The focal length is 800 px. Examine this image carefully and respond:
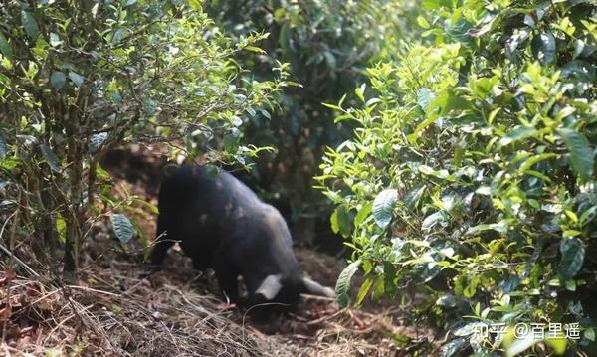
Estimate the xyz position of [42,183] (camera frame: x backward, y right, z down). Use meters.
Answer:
(-4.10, -1.31, 0.03)

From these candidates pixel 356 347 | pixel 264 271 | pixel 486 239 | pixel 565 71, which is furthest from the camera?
pixel 264 271

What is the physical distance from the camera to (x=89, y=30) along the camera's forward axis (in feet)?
12.2

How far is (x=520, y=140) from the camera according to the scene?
9.76 ft

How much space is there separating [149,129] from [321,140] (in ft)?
5.69

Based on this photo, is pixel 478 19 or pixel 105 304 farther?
pixel 105 304

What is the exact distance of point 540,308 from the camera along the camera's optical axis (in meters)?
3.16

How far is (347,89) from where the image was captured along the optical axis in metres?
6.91

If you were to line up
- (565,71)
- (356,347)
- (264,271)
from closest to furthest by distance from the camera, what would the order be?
(565,71) → (356,347) → (264,271)

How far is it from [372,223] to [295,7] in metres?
2.83

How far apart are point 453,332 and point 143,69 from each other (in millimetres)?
1983

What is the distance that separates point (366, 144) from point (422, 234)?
51cm

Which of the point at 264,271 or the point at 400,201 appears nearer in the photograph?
the point at 400,201

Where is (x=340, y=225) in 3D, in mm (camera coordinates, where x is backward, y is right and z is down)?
(-4000, 210, 233)

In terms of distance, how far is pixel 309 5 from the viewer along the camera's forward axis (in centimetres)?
652

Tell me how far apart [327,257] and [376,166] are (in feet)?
9.42

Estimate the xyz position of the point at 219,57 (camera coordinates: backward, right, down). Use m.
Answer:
(-4.01, -0.39, -0.60)

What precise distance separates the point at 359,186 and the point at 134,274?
2.56m

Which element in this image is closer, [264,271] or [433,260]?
[433,260]

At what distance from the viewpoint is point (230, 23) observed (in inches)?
253

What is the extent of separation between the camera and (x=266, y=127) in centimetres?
680

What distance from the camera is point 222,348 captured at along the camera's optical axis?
14.6ft

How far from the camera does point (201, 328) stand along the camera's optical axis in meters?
4.63
